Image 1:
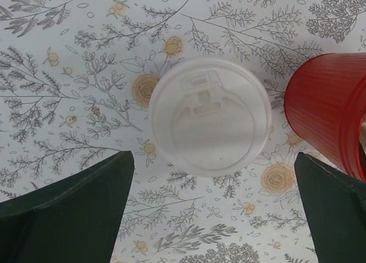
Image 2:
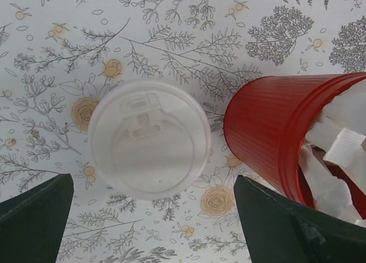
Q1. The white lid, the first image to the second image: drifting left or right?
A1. left

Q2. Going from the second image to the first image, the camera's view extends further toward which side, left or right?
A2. left

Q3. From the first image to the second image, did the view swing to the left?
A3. no

